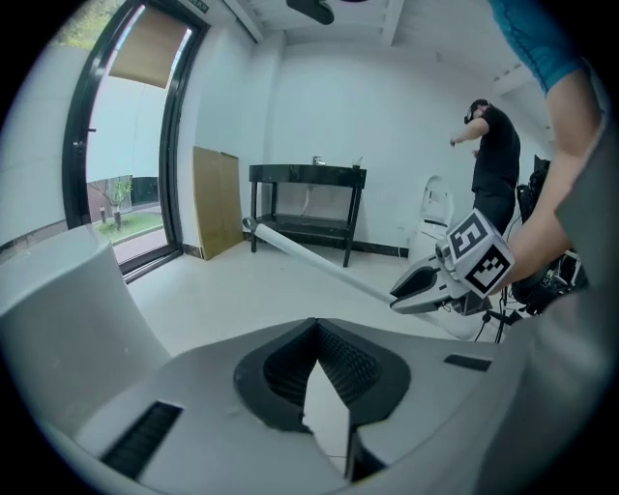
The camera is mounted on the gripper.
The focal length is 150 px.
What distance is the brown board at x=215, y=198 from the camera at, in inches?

about 48.8 in

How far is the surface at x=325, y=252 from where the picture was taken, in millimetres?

about 1665 mm

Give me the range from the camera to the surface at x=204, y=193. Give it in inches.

about 43.3 in

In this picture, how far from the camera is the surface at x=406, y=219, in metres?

about 1.554 m

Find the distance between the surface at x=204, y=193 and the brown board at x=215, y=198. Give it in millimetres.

about 141 mm

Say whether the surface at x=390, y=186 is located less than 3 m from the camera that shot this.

yes

